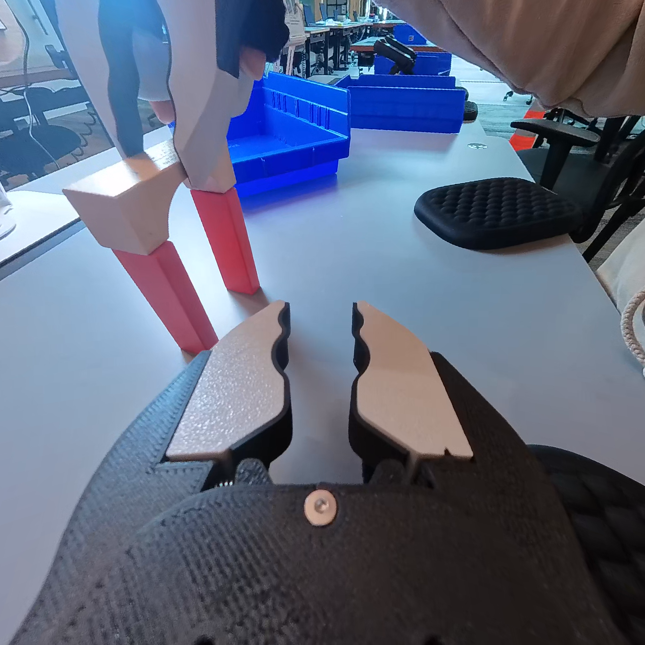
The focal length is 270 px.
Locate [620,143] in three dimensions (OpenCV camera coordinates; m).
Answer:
(1.130, -0.677, 1.026)

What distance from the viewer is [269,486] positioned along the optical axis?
0.173 ft

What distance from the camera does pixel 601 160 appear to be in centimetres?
102.0

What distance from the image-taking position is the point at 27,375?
192mm

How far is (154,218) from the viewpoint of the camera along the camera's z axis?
0.433 feet

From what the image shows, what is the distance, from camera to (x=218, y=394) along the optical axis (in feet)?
0.253

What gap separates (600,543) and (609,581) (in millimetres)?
13

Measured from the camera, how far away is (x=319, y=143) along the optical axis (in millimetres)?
376

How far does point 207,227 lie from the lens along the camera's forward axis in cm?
20.5

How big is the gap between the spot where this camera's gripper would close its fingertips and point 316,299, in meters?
0.099

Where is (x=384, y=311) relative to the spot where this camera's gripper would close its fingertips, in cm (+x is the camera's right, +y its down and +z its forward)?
(5.4, -0.1, 8.9)

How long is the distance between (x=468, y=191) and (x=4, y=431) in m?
0.480

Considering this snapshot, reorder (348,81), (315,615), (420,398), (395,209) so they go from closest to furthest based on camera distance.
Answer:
1. (315,615)
2. (420,398)
3. (395,209)
4. (348,81)

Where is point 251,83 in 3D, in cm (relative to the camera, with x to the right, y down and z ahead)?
(-4.0, -13.5, 15.2)

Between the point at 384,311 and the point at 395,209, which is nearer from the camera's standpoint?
the point at 384,311

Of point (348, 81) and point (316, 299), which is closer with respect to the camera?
point (316, 299)

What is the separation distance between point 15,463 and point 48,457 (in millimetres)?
17

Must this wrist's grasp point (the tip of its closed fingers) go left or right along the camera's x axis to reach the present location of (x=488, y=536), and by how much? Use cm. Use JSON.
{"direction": "right", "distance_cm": 2.9}

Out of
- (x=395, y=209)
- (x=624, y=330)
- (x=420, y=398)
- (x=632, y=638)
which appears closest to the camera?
(x=420, y=398)

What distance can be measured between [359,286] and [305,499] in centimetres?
21.8

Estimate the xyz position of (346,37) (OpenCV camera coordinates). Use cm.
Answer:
(42.6, -512.6, 486.6)

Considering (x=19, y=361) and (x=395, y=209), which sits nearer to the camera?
(x=19, y=361)

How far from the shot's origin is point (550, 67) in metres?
0.233

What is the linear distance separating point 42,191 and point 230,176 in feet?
1.385

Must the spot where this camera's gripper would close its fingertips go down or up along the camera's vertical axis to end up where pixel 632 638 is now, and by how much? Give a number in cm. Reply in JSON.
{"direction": "down", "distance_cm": 12.2}

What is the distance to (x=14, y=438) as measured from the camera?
0.164m
